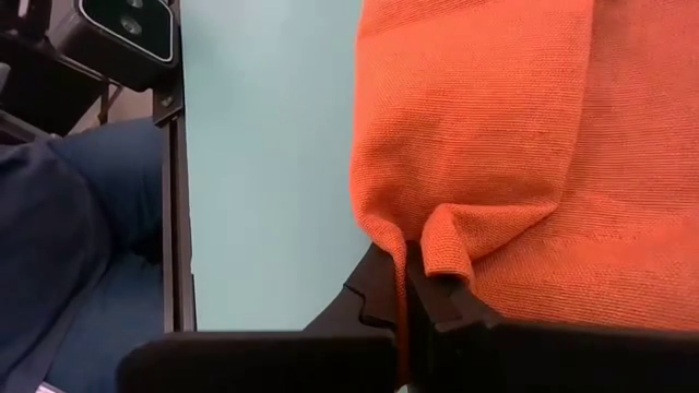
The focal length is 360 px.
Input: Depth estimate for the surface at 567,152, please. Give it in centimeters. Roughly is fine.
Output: 10
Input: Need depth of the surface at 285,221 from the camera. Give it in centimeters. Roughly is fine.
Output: 13
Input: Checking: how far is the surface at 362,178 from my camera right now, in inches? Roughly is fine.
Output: 4
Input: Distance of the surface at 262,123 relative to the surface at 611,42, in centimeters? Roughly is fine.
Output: 13
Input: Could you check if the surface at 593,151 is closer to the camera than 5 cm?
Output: No
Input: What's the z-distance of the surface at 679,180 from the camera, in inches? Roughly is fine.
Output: 4
